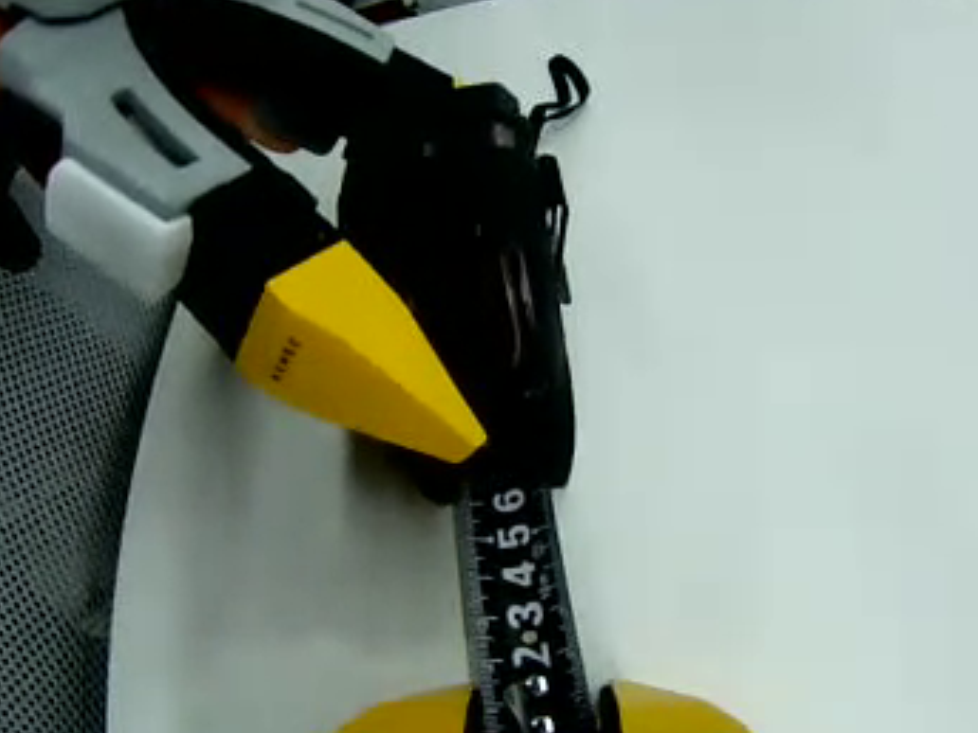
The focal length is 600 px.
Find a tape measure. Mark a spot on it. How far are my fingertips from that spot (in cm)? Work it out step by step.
Where the fingertips would meet: pixel (567, 681), depth: about 12.5 cm
Tape measure: pixel (516, 589), depth: about 12.8 cm
Forward = object depth - fingertip depth = 12.8 - 12.5 = 0.3 cm
Right of the fingertips: about -1.1 cm
Down from the fingertips: about -2.2 cm
Distance = sqrt(forward^2 + right^2 + down^2) = sqrt(0.3^2 + (-1.1)^2 + (-2.2)^2) = 2.5 cm
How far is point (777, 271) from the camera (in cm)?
19.5
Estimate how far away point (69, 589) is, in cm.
15.8
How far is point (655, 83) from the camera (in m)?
0.279
